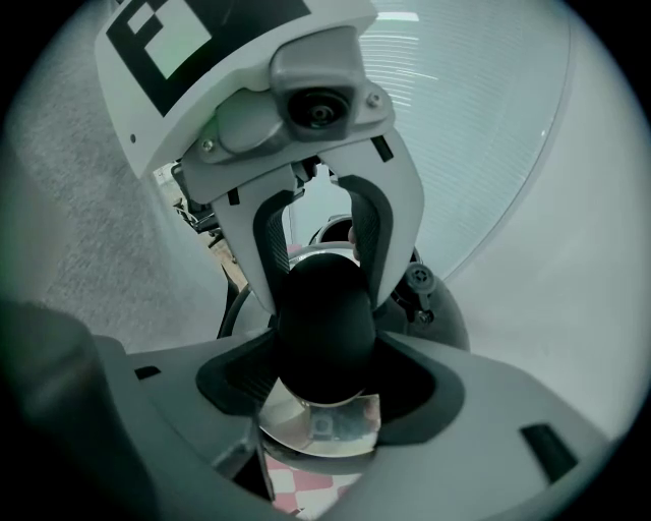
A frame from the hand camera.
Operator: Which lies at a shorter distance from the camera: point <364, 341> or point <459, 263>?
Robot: Point <364, 341>
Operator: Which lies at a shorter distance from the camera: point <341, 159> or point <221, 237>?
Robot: Point <341, 159>
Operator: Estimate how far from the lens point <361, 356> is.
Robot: 6.9 cm
